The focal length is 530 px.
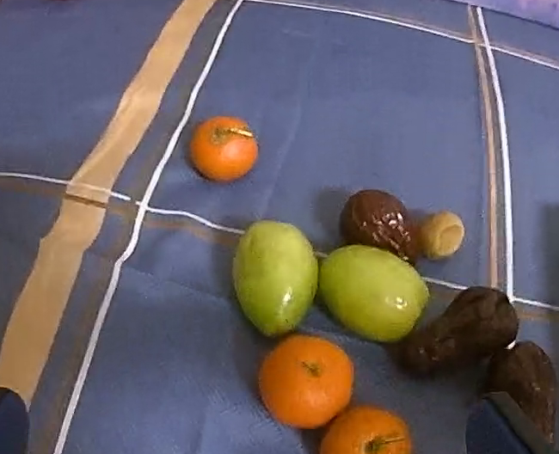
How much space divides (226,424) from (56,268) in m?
0.116

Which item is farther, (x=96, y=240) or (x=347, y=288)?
(x=96, y=240)

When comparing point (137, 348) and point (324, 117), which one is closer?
point (137, 348)

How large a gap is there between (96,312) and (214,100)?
15.6 centimetres

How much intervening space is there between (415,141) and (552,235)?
0.330 ft

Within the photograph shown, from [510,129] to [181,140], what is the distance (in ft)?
0.700

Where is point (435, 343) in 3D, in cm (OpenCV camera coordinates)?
(6.7, 4.9, 21.4)

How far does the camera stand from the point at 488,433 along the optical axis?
94 millimetres

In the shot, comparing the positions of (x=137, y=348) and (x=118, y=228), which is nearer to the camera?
(x=137, y=348)

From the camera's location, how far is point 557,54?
1.270 ft

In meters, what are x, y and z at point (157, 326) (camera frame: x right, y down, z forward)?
(-0.056, 0.046, 0.236)

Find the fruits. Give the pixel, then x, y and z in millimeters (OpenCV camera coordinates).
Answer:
(277, 280), at (-1, 23, 222)

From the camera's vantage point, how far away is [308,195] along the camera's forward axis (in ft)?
0.935

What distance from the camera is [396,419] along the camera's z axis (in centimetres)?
19.6

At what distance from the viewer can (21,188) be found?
277 millimetres

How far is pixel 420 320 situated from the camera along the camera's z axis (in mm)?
245

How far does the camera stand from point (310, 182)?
0.950 feet

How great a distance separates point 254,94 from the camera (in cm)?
32.9
